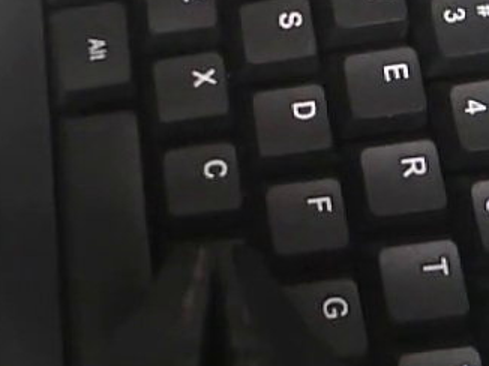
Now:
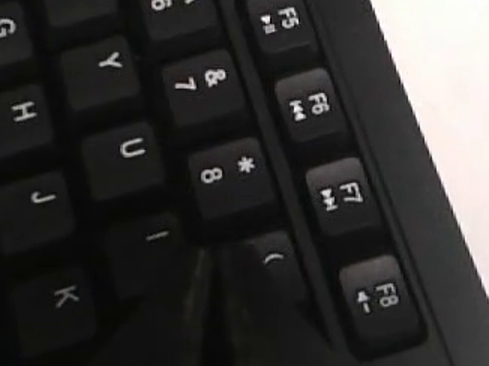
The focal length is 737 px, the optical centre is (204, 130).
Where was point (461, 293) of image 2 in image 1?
out of view
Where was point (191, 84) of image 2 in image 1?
out of view
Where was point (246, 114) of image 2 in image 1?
out of view
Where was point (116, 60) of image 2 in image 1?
out of view
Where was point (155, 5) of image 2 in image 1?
out of view
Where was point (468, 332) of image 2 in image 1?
out of view
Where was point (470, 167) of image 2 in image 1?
out of view
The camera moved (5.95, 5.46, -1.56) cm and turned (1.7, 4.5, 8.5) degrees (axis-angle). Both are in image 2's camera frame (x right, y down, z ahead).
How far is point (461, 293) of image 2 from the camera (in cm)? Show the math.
Match in image 1: out of view, so can't triangulate
Depth ≈ 13.6 cm
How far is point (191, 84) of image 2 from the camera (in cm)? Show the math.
Match in image 1: out of view, so can't triangulate
Depth ≈ 14.6 cm
